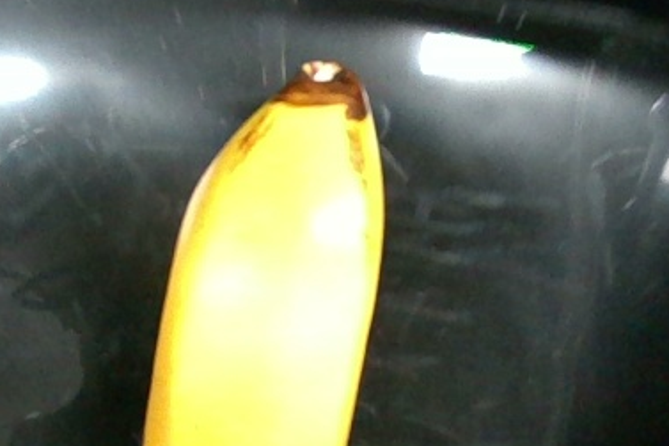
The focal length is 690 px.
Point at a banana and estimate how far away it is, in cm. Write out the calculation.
Position in the image: (263, 379)
Edges: (153, 363), (355, 399)
Size in the image = sqrt((355 - 153)^2 + (399 - 363)^2) = 205 px
Real size: about 3.5 cm
Distance from the camera = focal length * real size / size in the image = 690 * 3.5 / 205 = 11.8 cm
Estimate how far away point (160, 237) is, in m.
0.157
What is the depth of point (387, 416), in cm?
16.8
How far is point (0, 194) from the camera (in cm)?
15.4
